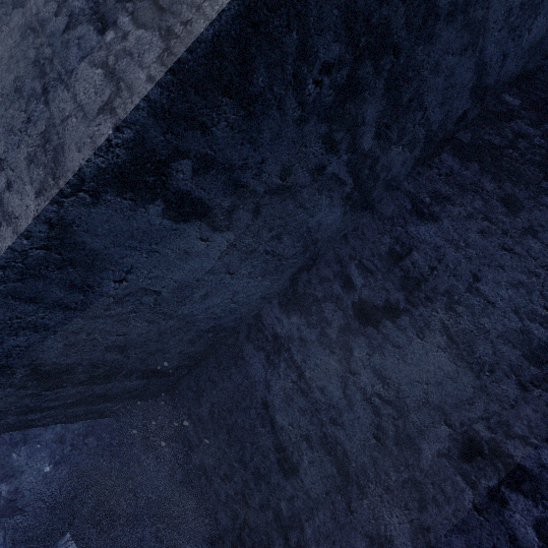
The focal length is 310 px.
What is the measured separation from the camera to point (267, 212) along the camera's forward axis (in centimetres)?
245

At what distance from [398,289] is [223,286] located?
1.68m

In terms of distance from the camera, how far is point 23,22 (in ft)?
8.01

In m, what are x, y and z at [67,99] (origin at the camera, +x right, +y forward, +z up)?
(-1.13, 1.75, 0.96)

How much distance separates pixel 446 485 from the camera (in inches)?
90.7

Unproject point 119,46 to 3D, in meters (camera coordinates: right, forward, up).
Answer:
(-0.80, 1.64, 1.18)

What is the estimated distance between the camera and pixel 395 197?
3.27 meters

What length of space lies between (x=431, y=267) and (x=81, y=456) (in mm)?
3645

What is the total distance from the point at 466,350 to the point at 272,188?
83.8 inches

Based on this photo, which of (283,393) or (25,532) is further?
(283,393)

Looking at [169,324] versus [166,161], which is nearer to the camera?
[166,161]

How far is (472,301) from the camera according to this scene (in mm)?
2707

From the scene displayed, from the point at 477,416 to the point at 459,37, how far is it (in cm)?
285

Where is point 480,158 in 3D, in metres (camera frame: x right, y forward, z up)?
(2.03, 2.96, 1.13)

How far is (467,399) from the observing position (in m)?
2.56

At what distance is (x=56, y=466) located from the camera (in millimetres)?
2907

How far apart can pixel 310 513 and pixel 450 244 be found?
278 centimetres

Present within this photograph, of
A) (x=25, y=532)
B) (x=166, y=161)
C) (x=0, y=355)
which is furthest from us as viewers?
(x=25, y=532)

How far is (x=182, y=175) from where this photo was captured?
181cm

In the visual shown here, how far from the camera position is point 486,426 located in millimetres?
2358

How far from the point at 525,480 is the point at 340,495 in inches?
56.9

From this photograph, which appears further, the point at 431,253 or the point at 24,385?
the point at 431,253

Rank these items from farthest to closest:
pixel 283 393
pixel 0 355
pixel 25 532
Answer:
1. pixel 283 393
2. pixel 25 532
3. pixel 0 355
